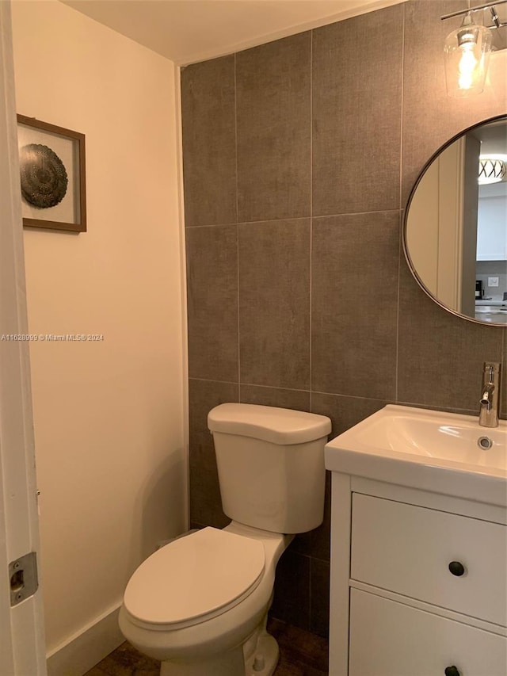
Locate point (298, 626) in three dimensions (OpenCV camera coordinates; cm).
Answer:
(17, 110, 186)

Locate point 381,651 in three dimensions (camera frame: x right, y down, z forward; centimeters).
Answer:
(32, 79, 123)

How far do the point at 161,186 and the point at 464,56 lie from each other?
1.12 m

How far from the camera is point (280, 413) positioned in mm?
1738

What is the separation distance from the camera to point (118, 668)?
1.69m

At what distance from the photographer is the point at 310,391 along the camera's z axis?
1771mm

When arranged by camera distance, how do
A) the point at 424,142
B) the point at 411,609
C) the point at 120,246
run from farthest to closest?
the point at 120,246 → the point at 424,142 → the point at 411,609

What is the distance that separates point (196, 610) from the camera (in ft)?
4.09

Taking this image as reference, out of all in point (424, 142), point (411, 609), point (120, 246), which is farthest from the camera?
point (120, 246)

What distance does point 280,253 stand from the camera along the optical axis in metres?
1.79

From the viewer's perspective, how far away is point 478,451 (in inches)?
53.9

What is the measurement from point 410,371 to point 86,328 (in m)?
1.08

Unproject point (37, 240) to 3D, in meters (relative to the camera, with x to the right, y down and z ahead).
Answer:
(-0.65, -0.29, 1.47)

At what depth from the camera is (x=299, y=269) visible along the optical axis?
175 centimetres

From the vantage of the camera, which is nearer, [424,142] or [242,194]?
[424,142]

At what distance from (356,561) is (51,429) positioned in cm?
99

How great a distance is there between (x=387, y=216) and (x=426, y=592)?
108 cm

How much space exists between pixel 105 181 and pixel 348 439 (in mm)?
1182

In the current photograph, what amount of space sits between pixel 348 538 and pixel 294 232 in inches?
40.5

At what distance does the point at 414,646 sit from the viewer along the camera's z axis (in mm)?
1178

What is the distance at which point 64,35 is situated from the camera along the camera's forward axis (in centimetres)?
152

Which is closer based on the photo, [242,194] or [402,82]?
[402,82]

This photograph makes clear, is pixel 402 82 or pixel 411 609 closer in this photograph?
pixel 411 609
